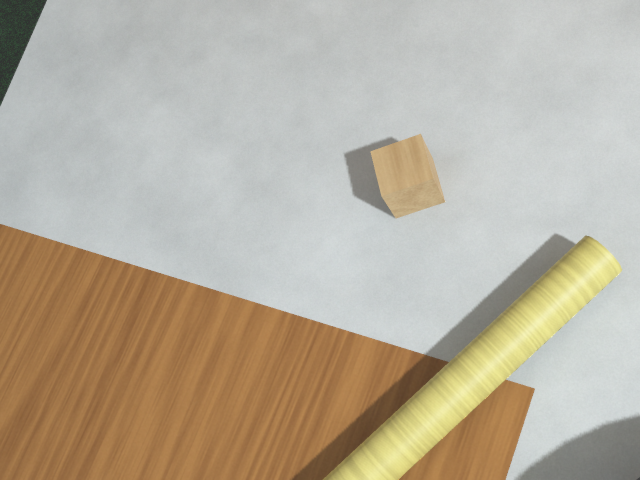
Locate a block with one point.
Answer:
(407,176)

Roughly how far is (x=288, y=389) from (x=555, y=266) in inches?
6.19

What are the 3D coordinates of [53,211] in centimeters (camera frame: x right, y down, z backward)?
(-17.9, -1.9, -59.8)

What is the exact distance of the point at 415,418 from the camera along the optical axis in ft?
1.412

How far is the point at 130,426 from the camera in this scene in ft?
1.679

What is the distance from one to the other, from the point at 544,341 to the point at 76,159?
1.123 ft

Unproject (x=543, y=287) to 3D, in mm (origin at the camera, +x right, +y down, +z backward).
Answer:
(109, 23, -435)

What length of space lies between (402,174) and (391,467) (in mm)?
155

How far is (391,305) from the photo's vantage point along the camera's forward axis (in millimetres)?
487

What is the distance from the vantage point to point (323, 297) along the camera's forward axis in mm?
503

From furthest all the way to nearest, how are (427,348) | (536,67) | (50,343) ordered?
(50,343) → (536,67) → (427,348)

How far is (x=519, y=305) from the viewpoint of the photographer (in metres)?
0.436

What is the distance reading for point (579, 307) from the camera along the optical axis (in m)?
0.435

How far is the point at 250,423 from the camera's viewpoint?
0.487m

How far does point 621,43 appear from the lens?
0.502m

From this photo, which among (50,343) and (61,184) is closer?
(50,343)

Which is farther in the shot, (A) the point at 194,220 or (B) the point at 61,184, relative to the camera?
(B) the point at 61,184

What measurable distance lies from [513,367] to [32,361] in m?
0.298
